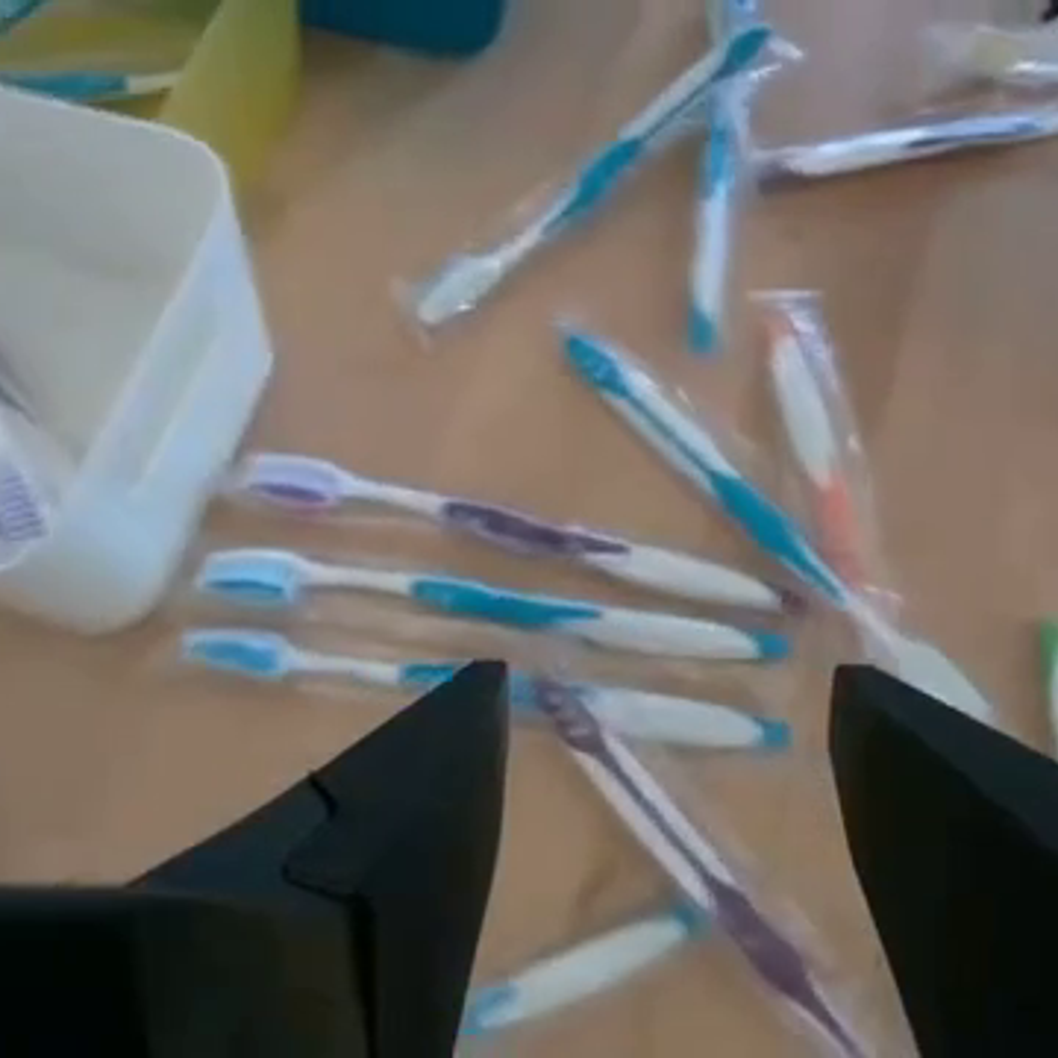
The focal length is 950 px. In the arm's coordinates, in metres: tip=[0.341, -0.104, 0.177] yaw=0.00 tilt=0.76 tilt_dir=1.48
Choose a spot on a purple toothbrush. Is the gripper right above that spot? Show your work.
Purple toothbrush: at (633, 789)
Where the gripper would land: (566, 853)
Error right in the picture ≈ 0.018 m
Error up in the picture ≈ 0.017 m
Picture right, in the arm's axes = (cos(yaw), sin(yaw)) = (cos(0.00), sin(0.00)) = (1.000, 0.000)
Picture up, in the arm's axes = (-sin(yaw), cos(yaw)) = (0.000, 1.000)
Move = error right · picture right + error up · picture up = 0.018 · (1.000, 0.000) + 0.017 · (0.000, 1.000) = (0.018, 0.017) m
New position = tip + move = (0.341, -0.104) + (0.018, 0.017) = (0.359, -0.087) m
Length of the move = √(0.018² + 0.017²) = 0.025 m
Lined up (within 0.02 m)? 0.025 ≥ 0.02, so no
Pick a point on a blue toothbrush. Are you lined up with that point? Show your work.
Blue toothbrush: at (468, 277)
Where the gripper would land: (566, 853)
Error right in the picture ≈ -0.036 m
Error up in the picture ≈ 0.196 m
Picture right, in the arm's axes = (cos(yaw), sin(yaw)) = (cos(0.00), sin(0.00)) = (1.000, 0.000)
Picture up, in the arm's axes = (-sin(yaw), cos(yaw)) = (0.000, 1.000)
Move = error right · picture right + error up · picture up = -0.036 · (1.000, 0.000) + 0.196 · (0.000, 1.000) = (-0.036, 0.196) m
New position = tip + move = (0.341, -0.104) + (-0.036, 0.196) = (0.305, 0.092) m
Length of the move = √((-0.036)² + 0.196²) = 0.199 m
Lined up (within 0.02 m)? 0.199 ≥ 0.02, so no
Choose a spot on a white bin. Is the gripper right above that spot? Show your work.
White bin: at (45, 207)
Where the gripper would land: (566, 853)
Error right in the picture ≈ -0.167 m
Error up in the picture ≈ 0.188 m
Picture right, in the arm's axes = (cos(yaw), sin(yaw)) = (cos(0.00), sin(0.00)) = (1.000, 0.000)
Picture up, in the arm's axes = (-sin(yaw), cos(yaw)) = (0.000, 1.000)
Move = error right · picture right + error up · picture up = -0.167 · (1.000, 0.000) + 0.188 · (0.000, 1.000) = (-0.167, 0.188) m
New position = tip + move = (0.341, -0.104) + (-0.167, 0.188) = (0.174, 0.084) m
Length of the move = √((-0.167)² + 0.188²) = 0.251 m
Lined up (within 0.02 m)? 0.251 ≥ 0.02, so no
